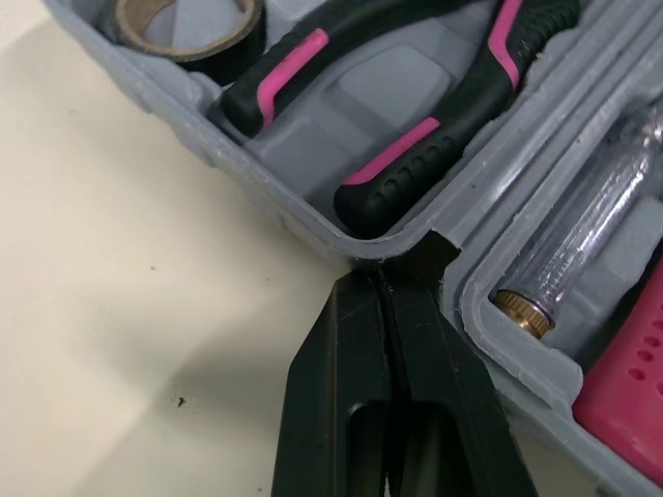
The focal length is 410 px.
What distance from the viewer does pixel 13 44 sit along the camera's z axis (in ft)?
0.36

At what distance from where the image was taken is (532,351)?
78 millimetres

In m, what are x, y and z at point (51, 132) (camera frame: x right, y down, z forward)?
(-0.073, -0.028, 0.102)

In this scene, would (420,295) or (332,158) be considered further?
(332,158)

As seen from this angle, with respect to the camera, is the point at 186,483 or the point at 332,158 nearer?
the point at 186,483

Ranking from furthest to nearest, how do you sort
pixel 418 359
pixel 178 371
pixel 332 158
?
pixel 332 158 > pixel 178 371 > pixel 418 359

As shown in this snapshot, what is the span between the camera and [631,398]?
76mm

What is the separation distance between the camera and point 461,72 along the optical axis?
115 mm

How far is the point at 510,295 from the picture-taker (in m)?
0.09

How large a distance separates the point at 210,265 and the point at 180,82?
4.4cm

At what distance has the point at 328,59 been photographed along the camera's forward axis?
110 millimetres

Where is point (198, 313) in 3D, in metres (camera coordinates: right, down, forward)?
(-0.031, 0.016, 0.092)

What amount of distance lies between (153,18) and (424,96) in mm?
79

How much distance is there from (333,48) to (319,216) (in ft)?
0.17

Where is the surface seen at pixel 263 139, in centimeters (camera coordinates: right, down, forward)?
(-2.0, -2.9, 11.0)

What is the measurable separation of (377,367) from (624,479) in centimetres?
5.1

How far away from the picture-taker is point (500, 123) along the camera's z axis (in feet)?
0.32

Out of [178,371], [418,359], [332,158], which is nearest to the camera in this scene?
[418,359]

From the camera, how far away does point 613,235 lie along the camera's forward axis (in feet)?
0.32

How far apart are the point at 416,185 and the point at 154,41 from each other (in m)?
0.08

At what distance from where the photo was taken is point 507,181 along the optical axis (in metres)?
0.09

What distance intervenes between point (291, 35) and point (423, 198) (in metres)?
0.06
